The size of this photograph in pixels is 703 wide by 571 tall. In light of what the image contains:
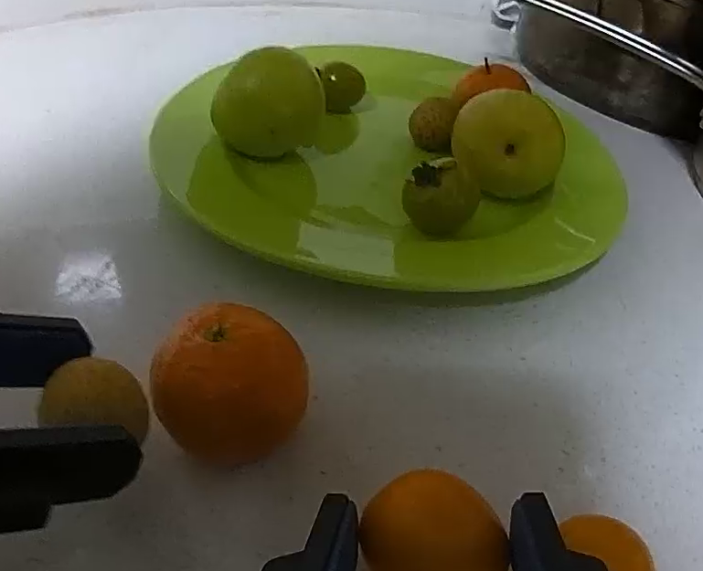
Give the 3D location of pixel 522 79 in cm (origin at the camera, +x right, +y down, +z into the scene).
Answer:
(8.4, -10.8, 26.9)

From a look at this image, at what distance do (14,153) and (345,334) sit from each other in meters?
0.213

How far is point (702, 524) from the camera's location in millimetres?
137

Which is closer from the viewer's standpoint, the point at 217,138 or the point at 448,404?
the point at 448,404

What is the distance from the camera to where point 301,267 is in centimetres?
17.8

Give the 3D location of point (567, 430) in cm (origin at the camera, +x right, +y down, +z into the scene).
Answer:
(6.6, 4.5, 16.1)

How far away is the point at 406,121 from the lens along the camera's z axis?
0.955 feet

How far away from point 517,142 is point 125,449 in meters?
0.183

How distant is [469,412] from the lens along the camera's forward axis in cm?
16.4

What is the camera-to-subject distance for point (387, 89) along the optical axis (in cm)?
31.5

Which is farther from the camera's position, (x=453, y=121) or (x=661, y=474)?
(x=453, y=121)

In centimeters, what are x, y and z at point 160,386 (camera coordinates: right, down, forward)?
(-4.7, 2.4, 13.2)

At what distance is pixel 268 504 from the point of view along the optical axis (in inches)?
5.41

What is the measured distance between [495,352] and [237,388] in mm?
94

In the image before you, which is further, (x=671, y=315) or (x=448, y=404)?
(x=671, y=315)

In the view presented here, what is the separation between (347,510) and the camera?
0.362 feet

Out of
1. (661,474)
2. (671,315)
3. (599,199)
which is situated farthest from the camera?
(599,199)

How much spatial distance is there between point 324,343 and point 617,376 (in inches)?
4.01

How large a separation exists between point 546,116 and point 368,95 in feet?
0.397

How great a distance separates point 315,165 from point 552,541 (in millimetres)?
196

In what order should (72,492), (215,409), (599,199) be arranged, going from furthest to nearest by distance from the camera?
1. (599,199)
2. (215,409)
3. (72,492)

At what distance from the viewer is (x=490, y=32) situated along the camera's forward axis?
0.466 metres

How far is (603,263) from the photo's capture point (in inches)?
8.93
